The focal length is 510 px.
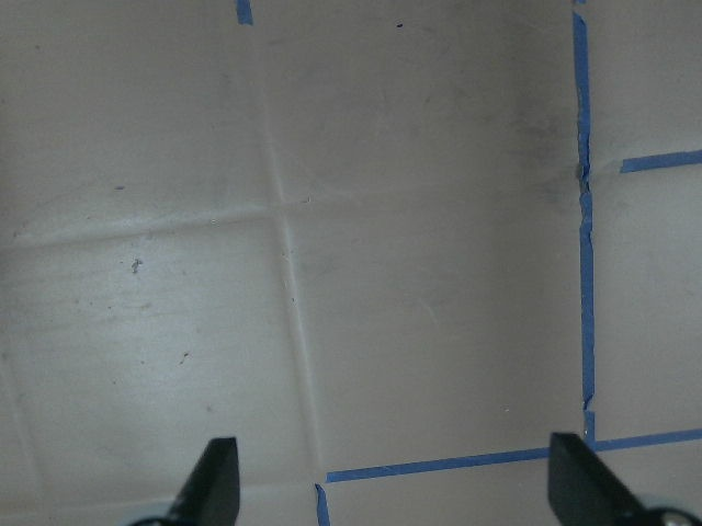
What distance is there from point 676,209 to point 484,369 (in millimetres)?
198

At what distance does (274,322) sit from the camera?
42.0cm

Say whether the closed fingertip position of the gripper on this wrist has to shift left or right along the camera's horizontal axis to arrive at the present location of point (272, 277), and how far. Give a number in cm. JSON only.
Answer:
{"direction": "left", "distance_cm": 7.7}

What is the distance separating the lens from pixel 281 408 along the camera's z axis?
1.426ft

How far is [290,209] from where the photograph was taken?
40.1cm

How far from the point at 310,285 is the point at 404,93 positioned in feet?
0.544

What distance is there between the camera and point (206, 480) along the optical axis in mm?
121

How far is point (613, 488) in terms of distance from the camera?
0.374ft

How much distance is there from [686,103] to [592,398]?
0.809ft

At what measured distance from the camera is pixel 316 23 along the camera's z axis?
374mm

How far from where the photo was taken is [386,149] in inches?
15.44

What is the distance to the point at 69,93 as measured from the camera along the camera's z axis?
0.384 metres

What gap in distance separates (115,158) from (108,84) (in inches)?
2.14

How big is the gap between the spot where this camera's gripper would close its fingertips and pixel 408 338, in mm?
264

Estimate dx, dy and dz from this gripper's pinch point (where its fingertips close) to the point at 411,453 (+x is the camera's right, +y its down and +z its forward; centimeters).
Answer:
(3.9, 10.6, 28.3)

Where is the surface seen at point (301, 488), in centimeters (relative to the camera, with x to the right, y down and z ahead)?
(-4.5, 19.8, 45.0)

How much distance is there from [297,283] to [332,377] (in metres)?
0.086

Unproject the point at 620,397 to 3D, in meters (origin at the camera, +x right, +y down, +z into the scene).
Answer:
(0.228, 0.113, 0.433)

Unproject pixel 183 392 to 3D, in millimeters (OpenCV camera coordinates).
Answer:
(-143, 109, 432)

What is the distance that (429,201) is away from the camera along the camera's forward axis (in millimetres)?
400

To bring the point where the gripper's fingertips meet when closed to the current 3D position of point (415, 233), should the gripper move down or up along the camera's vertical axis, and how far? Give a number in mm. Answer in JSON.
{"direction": "up", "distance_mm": 82}

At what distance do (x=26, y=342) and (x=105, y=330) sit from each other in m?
0.068
